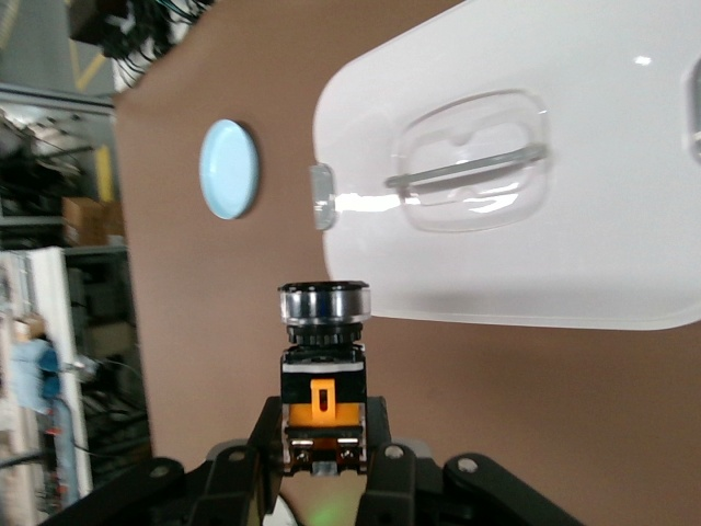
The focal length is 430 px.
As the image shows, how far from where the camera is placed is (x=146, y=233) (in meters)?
1.16

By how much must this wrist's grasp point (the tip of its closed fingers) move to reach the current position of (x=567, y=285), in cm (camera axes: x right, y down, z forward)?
(15.2, -4.6, 11.4)

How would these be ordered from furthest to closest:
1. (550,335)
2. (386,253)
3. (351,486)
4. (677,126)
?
1. (351,486)
2. (550,335)
3. (386,253)
4. (677,126)

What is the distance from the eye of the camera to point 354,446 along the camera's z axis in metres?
0.13

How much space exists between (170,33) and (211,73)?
214 mm

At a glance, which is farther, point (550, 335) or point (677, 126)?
point (550, 335)

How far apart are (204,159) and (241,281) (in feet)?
0.85

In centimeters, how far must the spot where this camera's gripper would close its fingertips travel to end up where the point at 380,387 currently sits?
46.2

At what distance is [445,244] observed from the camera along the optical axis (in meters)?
0.34

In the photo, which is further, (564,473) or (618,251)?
(564,473)

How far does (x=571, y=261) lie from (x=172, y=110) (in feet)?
3.17

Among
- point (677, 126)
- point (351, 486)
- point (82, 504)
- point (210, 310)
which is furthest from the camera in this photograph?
point (210, 310)

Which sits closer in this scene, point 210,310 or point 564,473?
point 564,473

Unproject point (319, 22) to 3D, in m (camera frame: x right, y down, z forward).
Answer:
(-0.050, -0.359, 0.624)

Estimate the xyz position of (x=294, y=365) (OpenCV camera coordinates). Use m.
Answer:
(-0.019, 0.032, 0.133)

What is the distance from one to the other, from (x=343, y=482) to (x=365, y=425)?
0.63 metres

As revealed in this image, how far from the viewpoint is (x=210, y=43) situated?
836 mm

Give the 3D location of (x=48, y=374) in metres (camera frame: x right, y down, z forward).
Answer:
(-1.613, 0.580, 2.224)

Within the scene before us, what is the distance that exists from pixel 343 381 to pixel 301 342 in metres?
0.02

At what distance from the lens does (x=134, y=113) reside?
1137 millimetres

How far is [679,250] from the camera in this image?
234 mm

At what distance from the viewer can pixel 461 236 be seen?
0.33m

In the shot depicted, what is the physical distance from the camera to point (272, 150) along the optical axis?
2.398 feet

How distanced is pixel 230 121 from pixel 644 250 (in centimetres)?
71.3

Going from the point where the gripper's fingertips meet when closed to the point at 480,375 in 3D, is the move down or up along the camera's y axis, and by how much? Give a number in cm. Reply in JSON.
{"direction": "down", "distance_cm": 7.0}

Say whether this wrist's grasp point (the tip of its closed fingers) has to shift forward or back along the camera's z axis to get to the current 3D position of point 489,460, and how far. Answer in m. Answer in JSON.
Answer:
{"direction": "back", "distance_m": 0.053}

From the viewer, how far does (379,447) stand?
0.12 meters
